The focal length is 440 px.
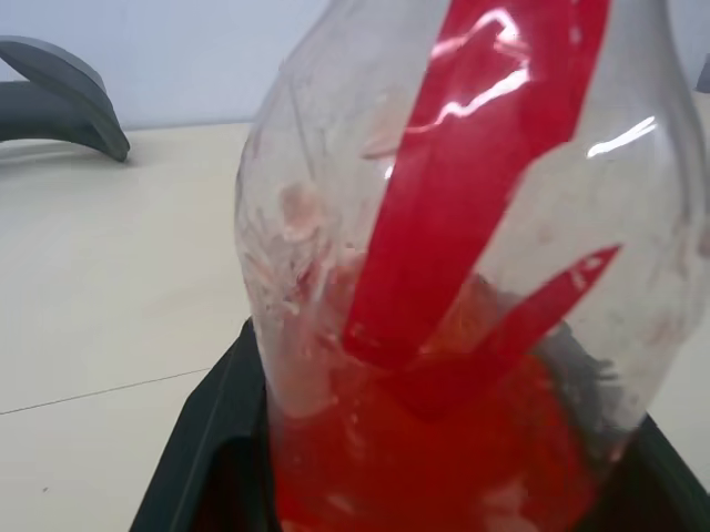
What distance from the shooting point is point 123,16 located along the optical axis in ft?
1.407

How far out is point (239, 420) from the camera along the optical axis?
6.3 centimetres

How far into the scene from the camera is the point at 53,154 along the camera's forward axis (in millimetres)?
393

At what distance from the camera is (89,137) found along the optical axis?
0.387 metres

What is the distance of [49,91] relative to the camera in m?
0.347

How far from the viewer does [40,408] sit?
160 mm

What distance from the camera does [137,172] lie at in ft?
1.177

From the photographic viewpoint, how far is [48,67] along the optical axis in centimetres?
32.8
